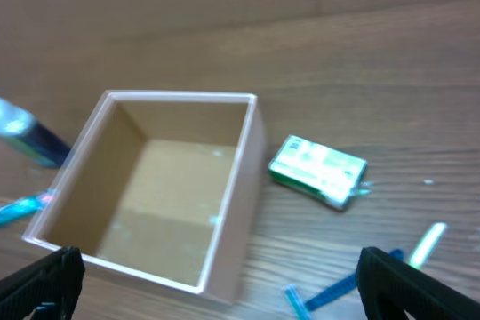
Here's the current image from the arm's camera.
Putting the blue razor seen at (324, 293) and the green-white toothbrush seen at (424, 244) in a lunchbox without changing their sideways order in the image, on which side does the blue razor seen at (324, 293) end up: right or left?
Left.
To get the blue razor seen at (324, 293) centred in the shot as soon as possible, should the camera turn right or left?
Right.
To make the centring error on the green-white toothbrush seen at (424, 244) worse, should the camera be rotated right or left?
Left.
